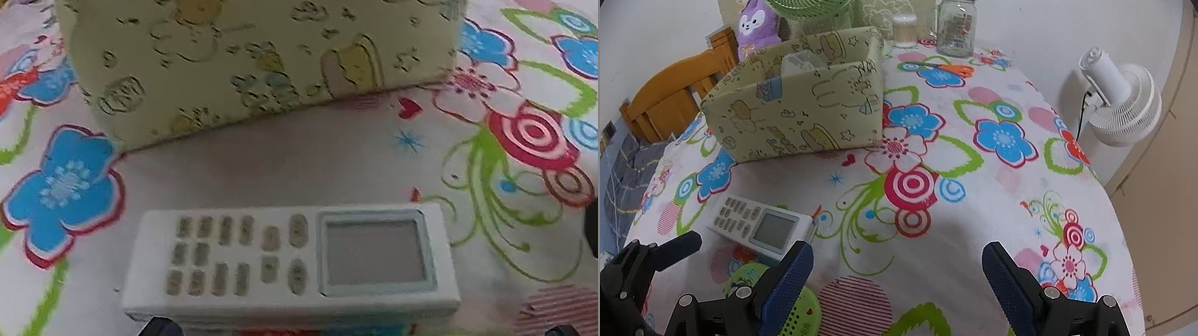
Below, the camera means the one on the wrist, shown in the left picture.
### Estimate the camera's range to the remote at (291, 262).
14.9 cm.

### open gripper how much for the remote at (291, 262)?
Maybe 4.6 cm.

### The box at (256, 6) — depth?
16.7 cm from the camera.

